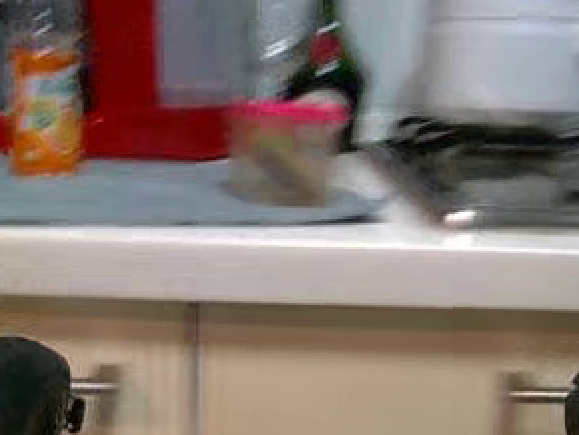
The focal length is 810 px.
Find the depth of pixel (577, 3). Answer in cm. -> 76.6 centimetres
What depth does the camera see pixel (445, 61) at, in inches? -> 31.2 inches
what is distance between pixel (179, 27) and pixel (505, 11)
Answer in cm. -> 30.1 centimetres
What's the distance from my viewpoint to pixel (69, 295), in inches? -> 18.2 inches
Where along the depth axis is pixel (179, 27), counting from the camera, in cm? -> 77.4 centimetres
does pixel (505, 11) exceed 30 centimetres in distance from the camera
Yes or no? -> yes
